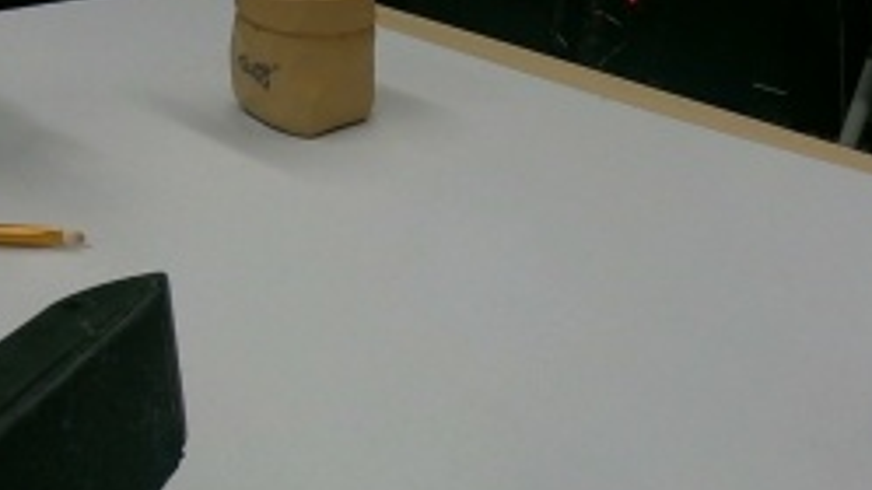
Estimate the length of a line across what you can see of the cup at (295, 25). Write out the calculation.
Physical size ≈ 7.3 cm
Endpoints: (233, 32), (373, 17)
Apparent size = √((373 - 233)² + (32 - 17)²) = 141 px
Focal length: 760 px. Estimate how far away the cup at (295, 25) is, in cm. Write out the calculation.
Distance = focal length · physical size / apparent size = 760 · 7.3 / 141 = 39.3 cm
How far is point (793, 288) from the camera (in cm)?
32.0
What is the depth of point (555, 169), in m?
0.40
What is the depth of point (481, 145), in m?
0.42
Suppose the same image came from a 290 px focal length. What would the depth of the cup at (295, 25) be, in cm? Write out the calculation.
Distance = focal length · physical size / apparent size = 290 · 7.3 / 141 = 15.0 cm
